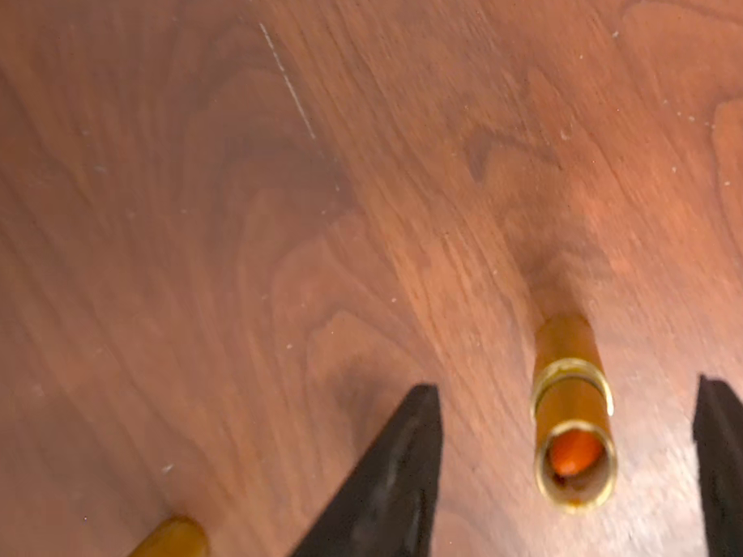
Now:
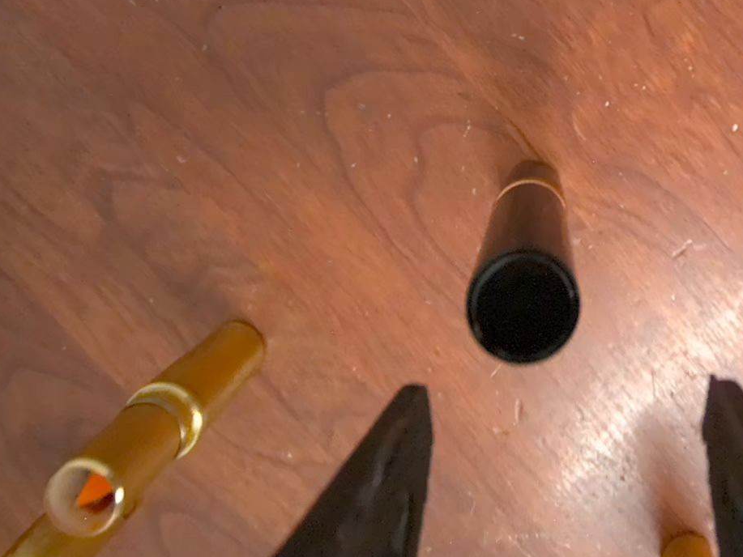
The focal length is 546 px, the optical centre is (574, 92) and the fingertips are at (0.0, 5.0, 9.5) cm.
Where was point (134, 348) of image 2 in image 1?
[464, 318]
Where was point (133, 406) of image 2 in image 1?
[568, 378]
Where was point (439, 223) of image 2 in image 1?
out of view
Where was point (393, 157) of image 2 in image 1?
out of view
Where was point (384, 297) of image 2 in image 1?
[725, 327]
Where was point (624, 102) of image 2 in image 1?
out of view
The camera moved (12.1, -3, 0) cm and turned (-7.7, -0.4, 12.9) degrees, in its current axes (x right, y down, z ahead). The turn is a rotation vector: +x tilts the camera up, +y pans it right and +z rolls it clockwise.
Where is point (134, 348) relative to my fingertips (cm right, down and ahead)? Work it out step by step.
Same point in image 1: (464, 318)
Lens distortion: small
Corrected for the turn = (464, 318) rotated by (7.7, 0.4, -12.9) degrees = (516, 254)
Shift in x = 516 − 134 = 382 px
Pixels from centre = 516 − 574 = -58 px
Depth = (focal length × move right − pixels from centre × move ahead) ÷ shift = (546 × 12.1 − (-58) × 0) ÷ 382 = (6606.6 − 0) ÷ 382 = 6606.6 ÷ 382 = 17.3 cm
Right of the camera ≈ -13.9 cm
Down from the camera ≈ 7.6 cm
Offset = (right, down, depth) − fingertips = (-13.9, 7.6, 17.3) − (0.0, 5.0, 9.5) = (-13.9, 2.6, 7.8) cm
Between the fingers? no
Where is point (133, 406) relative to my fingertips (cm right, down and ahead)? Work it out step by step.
Same point in image 1: (568, 378)
Lens distortion: small
Corrected for the turn = (568, 378) rotated by (7.7, 0.4, -12.9) degrees = (624, 285)
Shift in x = 624 − 133 = 491 px
Pixels from centre = 624 − 574 = 50 px
Depth = (focal length × move right − pixels from centre × move ahead) ÷ shift = (546 × 12.1 − 50 × 0) ÷ 491 = (6606.6 − 0) ÷ 491 = 6606.6 ÷ 491 = 13.5 cm
Right of the camera ≈ -10.9 cm
Down from the camera ≈ 7.3 cm
Offset = (right, down, depth) − fingertips = (-10.9, 7.3, 13.5) − (0.0, 5.0, 9.5) = (-10.9, 2.3, 4.0) cm
Between the fingers? no
